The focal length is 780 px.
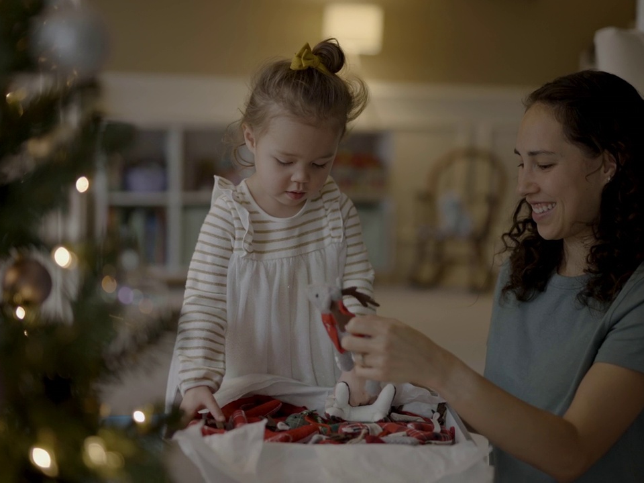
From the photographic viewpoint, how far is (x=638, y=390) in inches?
39.7

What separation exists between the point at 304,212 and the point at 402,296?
394 centimetres

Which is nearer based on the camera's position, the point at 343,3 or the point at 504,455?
the point at 504,455

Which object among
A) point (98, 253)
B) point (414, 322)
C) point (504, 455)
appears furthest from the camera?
point (414, 322)

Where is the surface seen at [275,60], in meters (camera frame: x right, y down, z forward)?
(-0.08, -0.32, 1.37)

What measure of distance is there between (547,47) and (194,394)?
516cm

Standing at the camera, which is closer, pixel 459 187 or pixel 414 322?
pixel 414 322

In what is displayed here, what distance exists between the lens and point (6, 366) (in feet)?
1.69

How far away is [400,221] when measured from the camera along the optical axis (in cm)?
552

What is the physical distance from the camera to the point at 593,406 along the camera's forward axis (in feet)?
3.20

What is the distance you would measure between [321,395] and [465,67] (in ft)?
15.6

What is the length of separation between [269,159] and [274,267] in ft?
0.57

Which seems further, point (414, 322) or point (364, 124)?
point (364, 124)

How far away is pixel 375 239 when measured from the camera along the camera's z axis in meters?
5.36

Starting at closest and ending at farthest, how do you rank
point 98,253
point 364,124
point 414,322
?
point 98,253
point 414,322
point 364,124

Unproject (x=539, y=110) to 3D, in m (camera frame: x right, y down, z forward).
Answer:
(0.32, -0.19, 1.15)

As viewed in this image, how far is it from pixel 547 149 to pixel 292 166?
387 millimetres

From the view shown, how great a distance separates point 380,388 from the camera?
3.37 ft

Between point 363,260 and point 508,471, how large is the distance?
0.40 meters

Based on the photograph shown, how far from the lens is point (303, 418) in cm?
105

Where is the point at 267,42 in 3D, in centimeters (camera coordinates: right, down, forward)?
(-37, -134, 524)

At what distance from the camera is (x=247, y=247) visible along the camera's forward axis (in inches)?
48.7

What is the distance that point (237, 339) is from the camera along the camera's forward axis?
1233 mm
